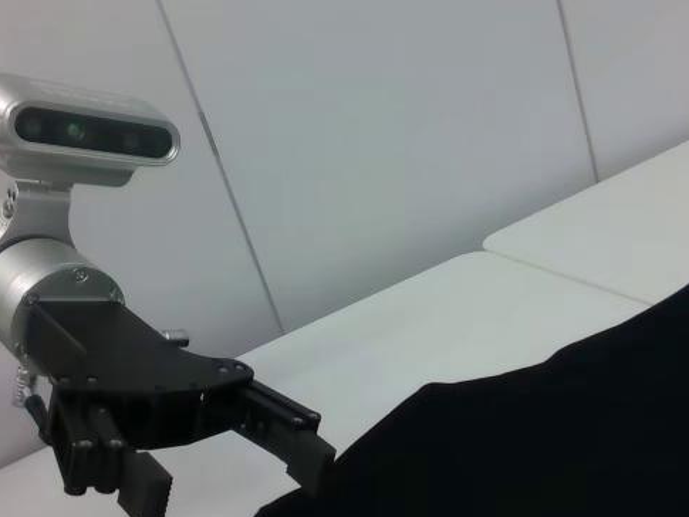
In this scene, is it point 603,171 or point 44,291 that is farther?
point 603,171

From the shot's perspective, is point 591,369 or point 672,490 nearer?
point 672,490

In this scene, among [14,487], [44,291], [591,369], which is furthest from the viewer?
[14,487]

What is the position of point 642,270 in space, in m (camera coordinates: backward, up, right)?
(-0.737, -0.010, 0.251)

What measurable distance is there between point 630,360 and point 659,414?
2.77 inches

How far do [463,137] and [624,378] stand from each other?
0.411 metres

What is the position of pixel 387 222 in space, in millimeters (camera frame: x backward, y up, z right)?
(-941, 40, 47)

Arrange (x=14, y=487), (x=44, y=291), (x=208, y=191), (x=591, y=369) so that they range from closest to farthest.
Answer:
(x=44, y=291), (x=591, y=369), (x=14, y=487), (x=208, y=191)

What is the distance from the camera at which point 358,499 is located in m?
0.552

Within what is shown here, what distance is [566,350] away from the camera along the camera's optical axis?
652mm

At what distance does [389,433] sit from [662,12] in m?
0.619

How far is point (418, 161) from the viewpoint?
93.0 cm

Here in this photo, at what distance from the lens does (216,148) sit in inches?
34.08

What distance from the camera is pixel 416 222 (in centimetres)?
95.0

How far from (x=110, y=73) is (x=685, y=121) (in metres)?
0.651

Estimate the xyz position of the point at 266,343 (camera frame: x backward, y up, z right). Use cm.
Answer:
(-93.6, -9.2, -8.5)

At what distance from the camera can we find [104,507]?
660 mm

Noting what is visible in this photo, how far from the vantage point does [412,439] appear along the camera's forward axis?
0.598 meters

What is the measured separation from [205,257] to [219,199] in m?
0.063

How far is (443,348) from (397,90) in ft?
1.019

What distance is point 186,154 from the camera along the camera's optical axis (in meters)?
0.858

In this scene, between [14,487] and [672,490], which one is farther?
[14,487]

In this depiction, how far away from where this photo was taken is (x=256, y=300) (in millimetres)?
922
